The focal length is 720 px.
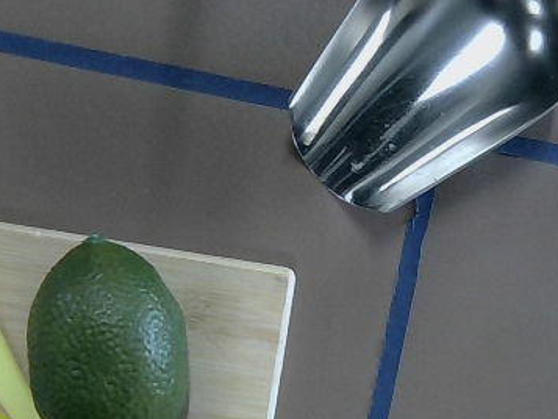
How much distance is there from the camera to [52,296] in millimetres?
293

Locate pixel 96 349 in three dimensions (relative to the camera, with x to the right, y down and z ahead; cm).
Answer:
(-7.0, 5.4, 28.4)

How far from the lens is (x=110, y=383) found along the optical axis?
0.28 metres

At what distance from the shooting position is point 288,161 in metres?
0.35

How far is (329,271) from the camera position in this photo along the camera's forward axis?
351 mm

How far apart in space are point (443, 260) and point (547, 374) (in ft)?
0.26

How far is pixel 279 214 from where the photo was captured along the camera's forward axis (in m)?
0.35

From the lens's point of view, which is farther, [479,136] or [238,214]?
[238,214]

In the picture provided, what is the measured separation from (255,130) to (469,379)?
0.16 metres

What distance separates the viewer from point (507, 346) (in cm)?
34.6

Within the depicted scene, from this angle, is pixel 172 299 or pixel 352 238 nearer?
pixel 172 299

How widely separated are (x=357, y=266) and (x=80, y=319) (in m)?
0.13

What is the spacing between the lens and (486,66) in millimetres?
325

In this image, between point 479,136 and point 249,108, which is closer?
point 479,136

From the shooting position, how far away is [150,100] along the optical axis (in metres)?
0.36

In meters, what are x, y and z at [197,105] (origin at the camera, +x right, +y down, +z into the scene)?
(-0.039, -0.050, 0.357)

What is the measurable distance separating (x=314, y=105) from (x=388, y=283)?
3.65 inches

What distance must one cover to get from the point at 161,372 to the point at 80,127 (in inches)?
5.25

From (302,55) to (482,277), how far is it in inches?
5.47

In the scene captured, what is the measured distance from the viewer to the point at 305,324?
352 mm

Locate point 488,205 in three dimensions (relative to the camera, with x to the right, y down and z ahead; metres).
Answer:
(0.102, -0.002, 0.348)
